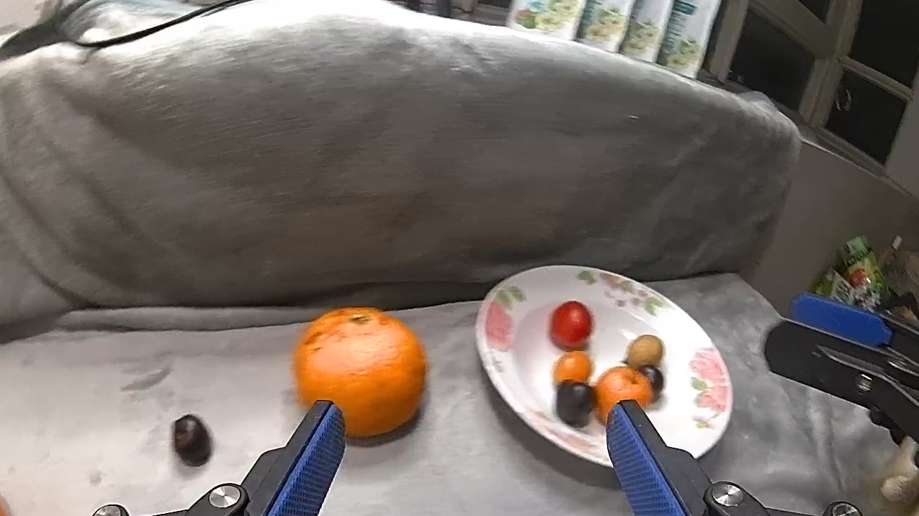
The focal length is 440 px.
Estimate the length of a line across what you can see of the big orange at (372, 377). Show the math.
Real span ~ 7.1 cm
Edges: (298, 342), (421, 401)
Apparent span = sqrt((421 - 298)**2 + (401 - 342)**2) = 136 px
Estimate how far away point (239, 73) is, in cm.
17.9
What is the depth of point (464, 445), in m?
0.24
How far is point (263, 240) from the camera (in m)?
0.24
